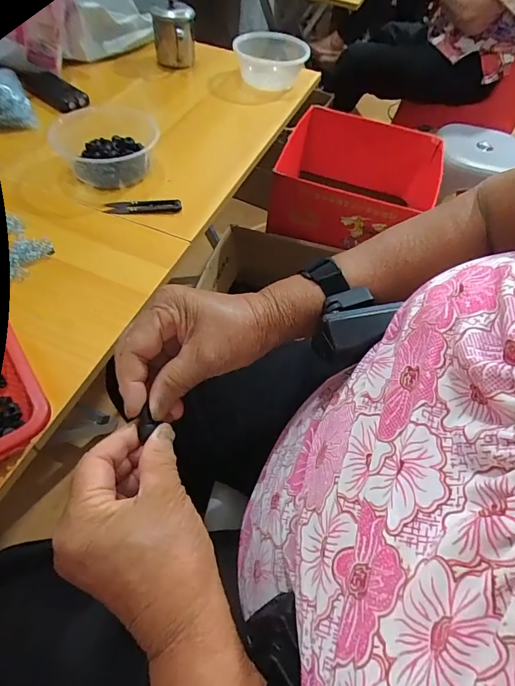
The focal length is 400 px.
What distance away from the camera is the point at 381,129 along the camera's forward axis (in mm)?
1007

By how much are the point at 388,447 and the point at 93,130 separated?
61.2 cm

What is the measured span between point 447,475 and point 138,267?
1.356 feet

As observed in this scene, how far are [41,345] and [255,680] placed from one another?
1.140 feet

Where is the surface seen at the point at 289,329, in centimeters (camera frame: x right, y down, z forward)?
(2.3, -1.0, 29.4)

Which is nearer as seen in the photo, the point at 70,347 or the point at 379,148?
the point at 70,347

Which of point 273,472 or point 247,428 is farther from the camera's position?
point 247,428

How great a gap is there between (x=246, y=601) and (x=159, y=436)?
0.440 ft

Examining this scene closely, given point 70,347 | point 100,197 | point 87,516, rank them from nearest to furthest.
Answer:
point 87,516 → point 70,347 → point 100,197

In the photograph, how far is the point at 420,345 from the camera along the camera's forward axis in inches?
8.18

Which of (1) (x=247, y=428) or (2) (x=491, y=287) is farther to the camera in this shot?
(1) (x=247, y=428)

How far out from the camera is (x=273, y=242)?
970 mm

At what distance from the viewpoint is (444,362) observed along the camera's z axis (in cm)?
18.8

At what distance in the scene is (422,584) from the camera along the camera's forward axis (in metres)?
0.144

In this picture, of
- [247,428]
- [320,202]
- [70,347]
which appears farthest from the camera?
[320,202]

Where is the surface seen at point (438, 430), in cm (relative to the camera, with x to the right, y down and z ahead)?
(8.1, 3.9, 17.9)

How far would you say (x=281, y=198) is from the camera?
2.913 ft

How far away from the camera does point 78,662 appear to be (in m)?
0.303

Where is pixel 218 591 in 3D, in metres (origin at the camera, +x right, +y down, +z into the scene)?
(-0.021, 0.133, 0.214)

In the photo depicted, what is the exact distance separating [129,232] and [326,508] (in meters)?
0.427

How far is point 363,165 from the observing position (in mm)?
1114

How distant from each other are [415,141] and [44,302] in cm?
100.9

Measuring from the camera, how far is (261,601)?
0.265m
